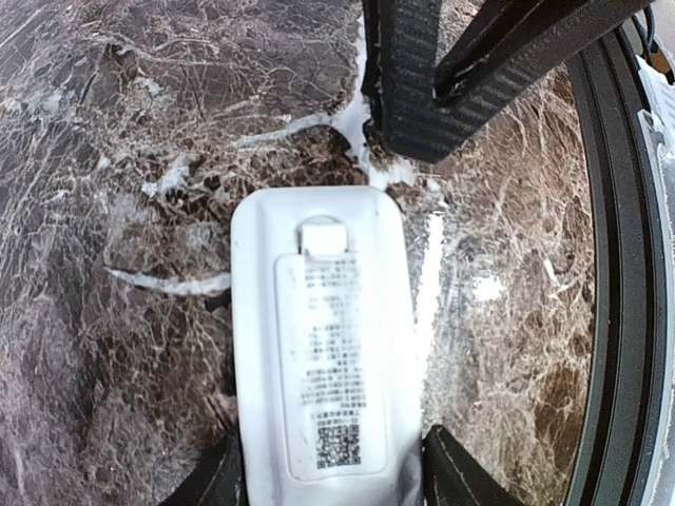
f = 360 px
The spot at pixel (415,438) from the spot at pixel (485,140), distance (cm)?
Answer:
11 cm
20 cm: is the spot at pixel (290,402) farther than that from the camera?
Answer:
no
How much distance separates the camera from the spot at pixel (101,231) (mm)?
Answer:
108 mm
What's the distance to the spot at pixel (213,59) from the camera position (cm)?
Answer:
13 cm
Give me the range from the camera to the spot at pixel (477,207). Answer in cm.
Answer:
12 cm
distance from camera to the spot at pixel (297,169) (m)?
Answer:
0.12 m
